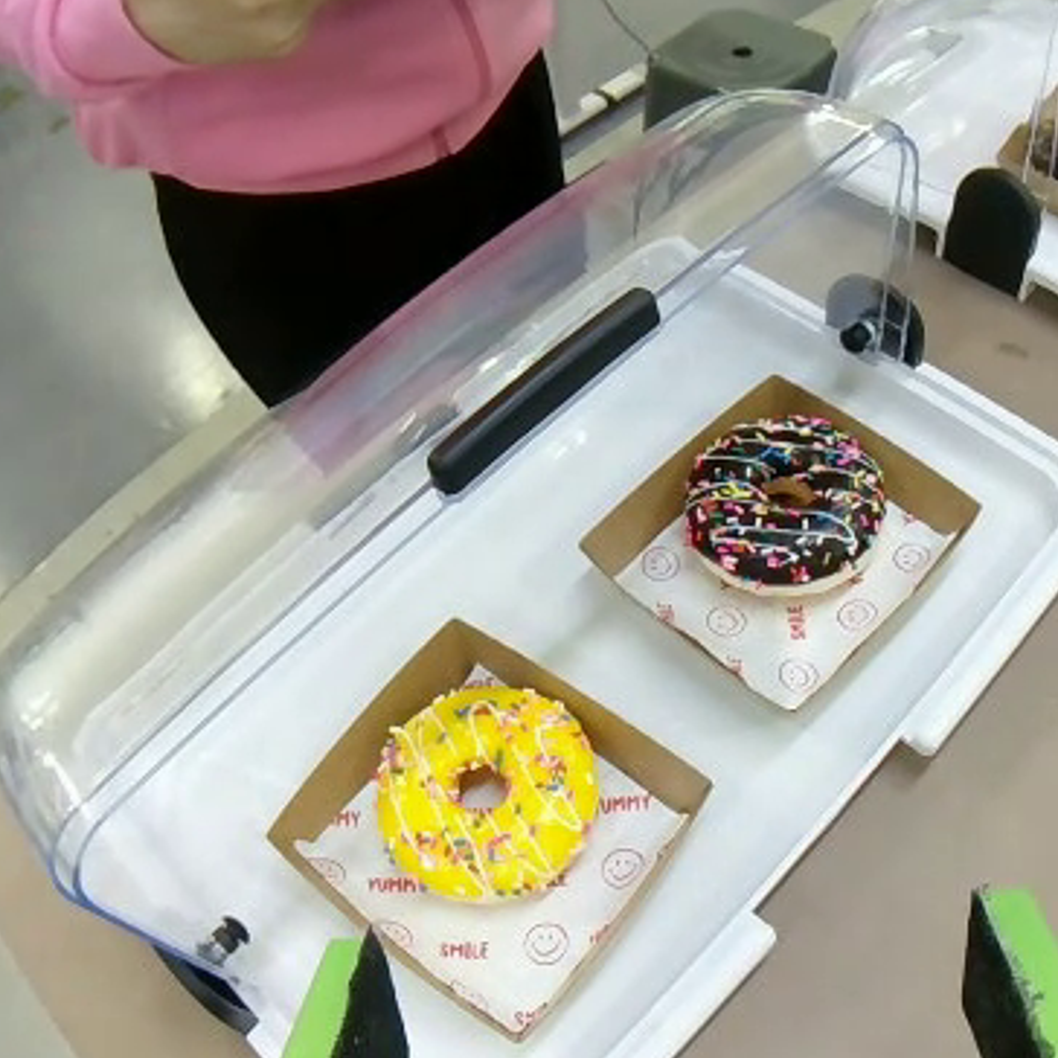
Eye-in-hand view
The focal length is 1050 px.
Q: Estimate how far from the lens the cardboard box @ (588, 902) is. In centimetres, please. Answer in JSON.
A: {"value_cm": 42}
Q: Can I get the width of the yellow donut @ (486, 731) (centimetres)? Answer in JSON.
A: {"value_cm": 9}
Q: What width must the gripper clear to close on the sprinkled donut @ (783, 510) (centimetres)? Answer in JSON.
A: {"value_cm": 9}
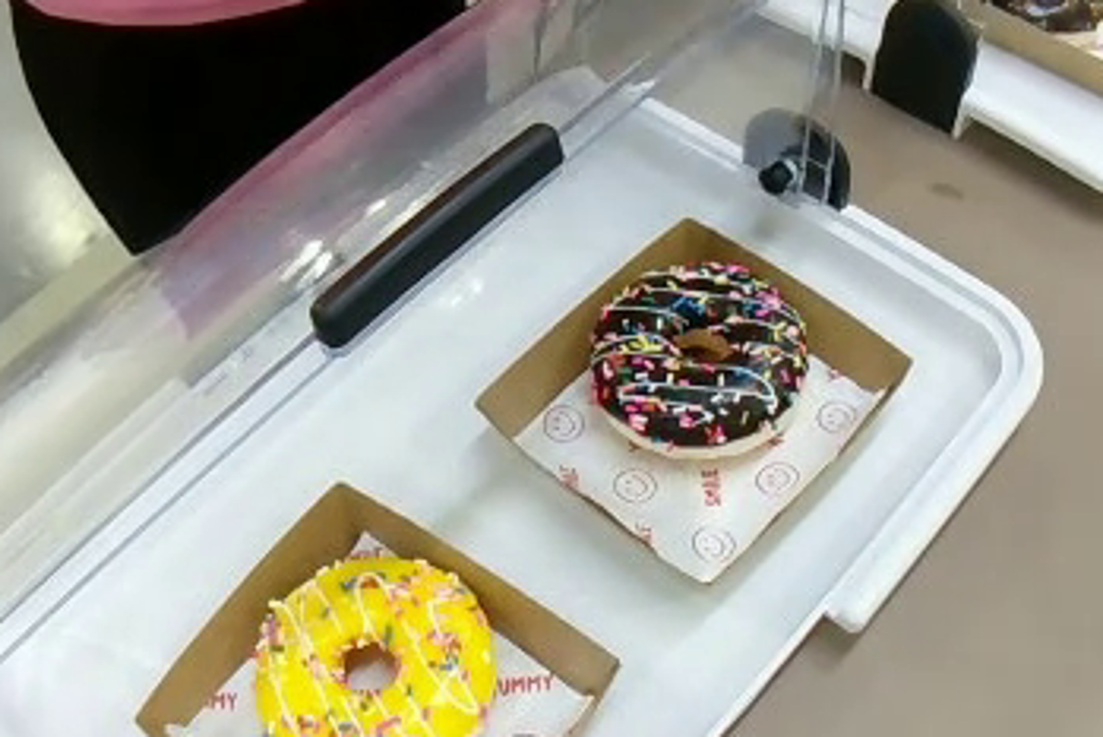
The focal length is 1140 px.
Q: Estimate how far from the lens the sprinkled donut @ (696, 365) is. In centimetres, please. Answer in JSON.
A: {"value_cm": 47}
